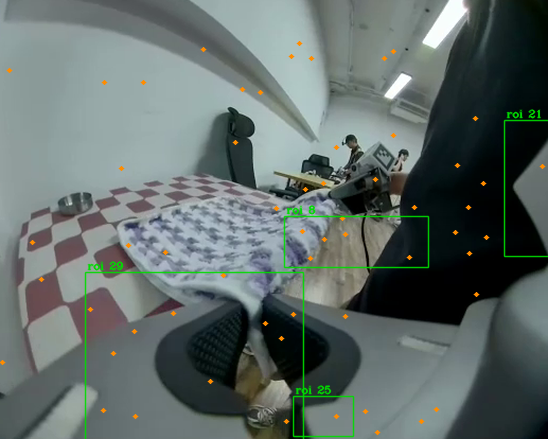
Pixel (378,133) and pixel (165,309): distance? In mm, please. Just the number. 4969
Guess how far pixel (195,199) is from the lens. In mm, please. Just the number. 472
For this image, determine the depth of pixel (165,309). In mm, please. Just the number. 162
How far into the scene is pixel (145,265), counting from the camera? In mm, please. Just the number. 173
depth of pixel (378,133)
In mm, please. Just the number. 3500
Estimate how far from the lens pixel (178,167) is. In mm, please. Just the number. 673
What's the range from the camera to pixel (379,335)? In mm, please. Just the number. 54
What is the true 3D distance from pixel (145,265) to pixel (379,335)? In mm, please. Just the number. 250
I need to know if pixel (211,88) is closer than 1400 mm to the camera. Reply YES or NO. YES
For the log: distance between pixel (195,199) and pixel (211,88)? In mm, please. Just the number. 656
